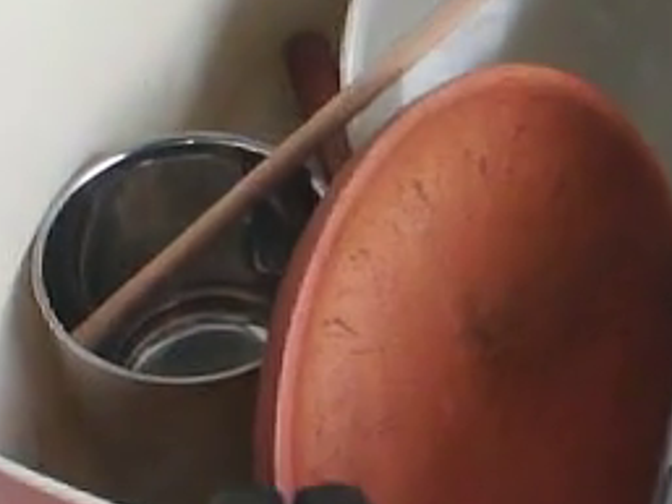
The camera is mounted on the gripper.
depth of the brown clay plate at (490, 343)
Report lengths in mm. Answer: about 283 mm
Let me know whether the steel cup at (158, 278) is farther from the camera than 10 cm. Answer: yes
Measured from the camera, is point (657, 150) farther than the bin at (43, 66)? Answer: yes
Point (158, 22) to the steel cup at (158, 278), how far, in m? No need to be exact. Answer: about 0.07 m
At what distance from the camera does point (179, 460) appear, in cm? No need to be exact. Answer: about 28 cm
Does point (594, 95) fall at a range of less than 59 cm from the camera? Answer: yes
